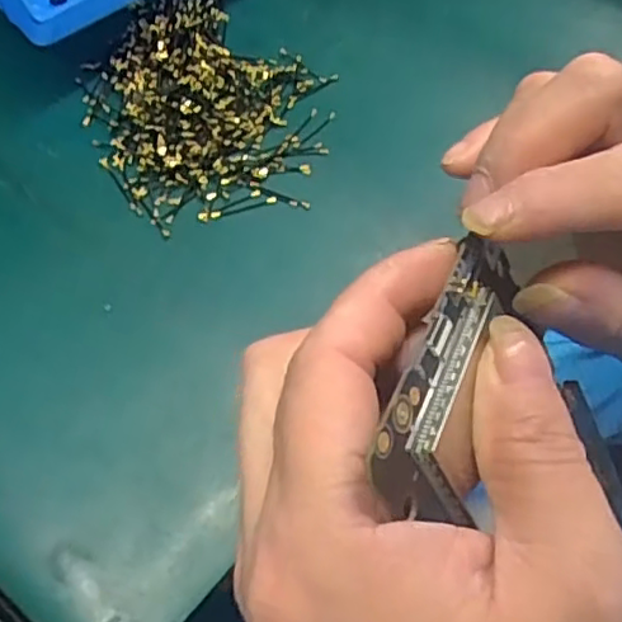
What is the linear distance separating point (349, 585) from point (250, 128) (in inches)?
9.12

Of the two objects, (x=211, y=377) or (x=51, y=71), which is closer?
(x=211, y=377)

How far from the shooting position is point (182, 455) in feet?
0.865

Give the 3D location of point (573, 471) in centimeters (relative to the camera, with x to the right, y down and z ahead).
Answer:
(4.5, 2.7, 13.0)

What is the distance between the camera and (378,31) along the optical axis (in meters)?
0.361

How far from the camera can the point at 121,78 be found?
322mm

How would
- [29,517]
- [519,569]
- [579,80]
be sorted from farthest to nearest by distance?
[29,517] > [579,80] > [519,569]

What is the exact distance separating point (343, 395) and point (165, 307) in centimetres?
16.5

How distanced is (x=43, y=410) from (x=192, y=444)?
0.171ft

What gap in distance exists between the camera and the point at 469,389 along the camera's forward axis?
14.3 centimetres

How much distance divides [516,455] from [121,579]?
6.26 inches

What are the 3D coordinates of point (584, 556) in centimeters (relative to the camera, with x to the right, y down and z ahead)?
(4.3, 3.7, 12.1)

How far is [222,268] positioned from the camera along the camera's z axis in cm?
29.3

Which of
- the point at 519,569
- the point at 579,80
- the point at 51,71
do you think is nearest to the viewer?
the point at 519,569

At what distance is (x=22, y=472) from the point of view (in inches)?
10.18

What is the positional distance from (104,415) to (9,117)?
0.143 m

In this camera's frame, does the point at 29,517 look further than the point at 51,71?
No

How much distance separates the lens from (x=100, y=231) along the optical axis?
29.7 cm

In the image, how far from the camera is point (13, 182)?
0.307 metres

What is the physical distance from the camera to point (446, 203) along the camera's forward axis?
31.4 centimetres

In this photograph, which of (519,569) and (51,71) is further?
(51,71)

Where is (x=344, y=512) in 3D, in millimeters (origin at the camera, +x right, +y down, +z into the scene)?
(6, 31, 124)

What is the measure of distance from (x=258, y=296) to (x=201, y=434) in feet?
0.181
